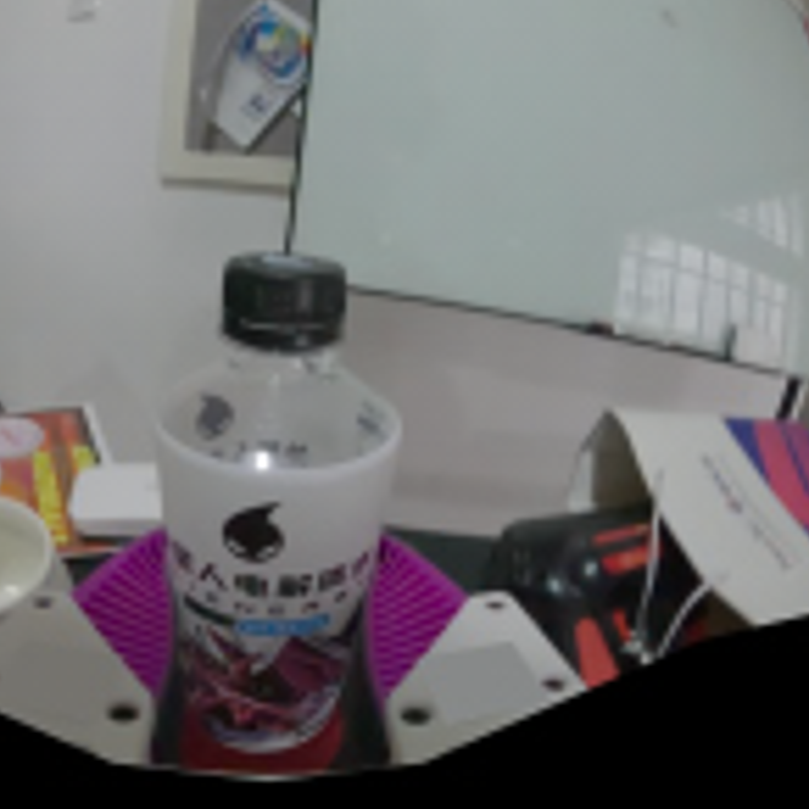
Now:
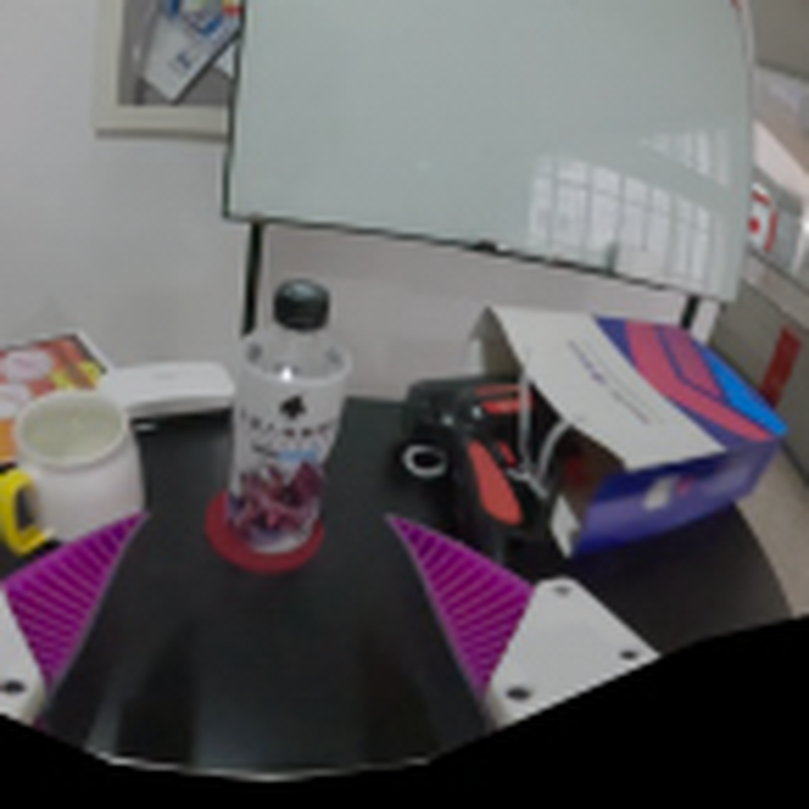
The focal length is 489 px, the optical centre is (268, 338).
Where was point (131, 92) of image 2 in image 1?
[199, 137]
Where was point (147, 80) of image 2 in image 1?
[218, 125]
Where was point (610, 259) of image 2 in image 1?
[728, 342]
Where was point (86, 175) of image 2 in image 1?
[148, 227]
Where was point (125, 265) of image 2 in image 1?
[186, 328]
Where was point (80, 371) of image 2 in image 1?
[70, 455]
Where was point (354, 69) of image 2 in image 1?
[444, 103]
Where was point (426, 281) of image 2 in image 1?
[520, 368]
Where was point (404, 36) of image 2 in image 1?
[501, 64]
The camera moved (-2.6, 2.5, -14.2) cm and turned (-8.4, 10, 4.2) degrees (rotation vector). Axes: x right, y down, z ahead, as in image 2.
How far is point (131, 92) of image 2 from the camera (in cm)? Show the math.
Same point in image 1: (199, 137)
Lens distortion: too large to triangulate
Depth by eye ≈ 101.2 cm
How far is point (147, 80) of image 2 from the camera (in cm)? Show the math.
Same point in image 1: (218, 125)
Lens distortion: too large to triangulate
Depth by eye ≈ 99.9 cm
